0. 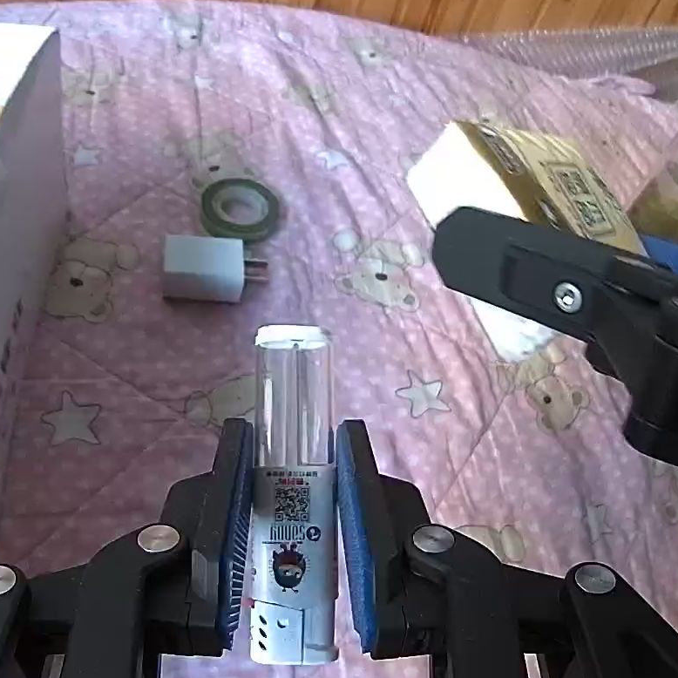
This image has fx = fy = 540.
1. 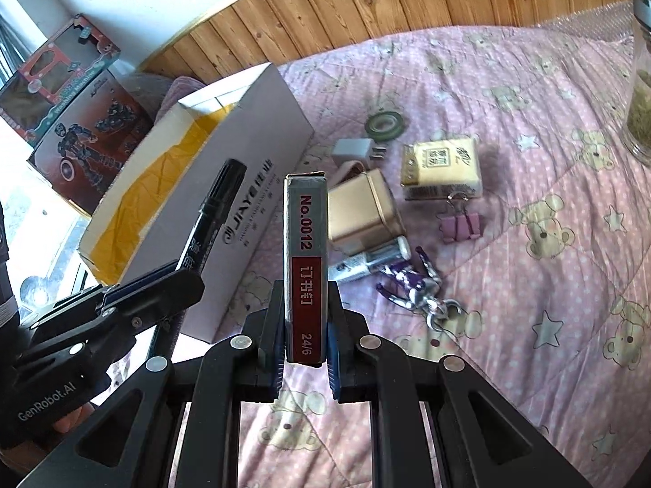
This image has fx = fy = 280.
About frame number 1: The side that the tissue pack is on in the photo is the right.
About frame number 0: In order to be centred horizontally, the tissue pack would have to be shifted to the left.
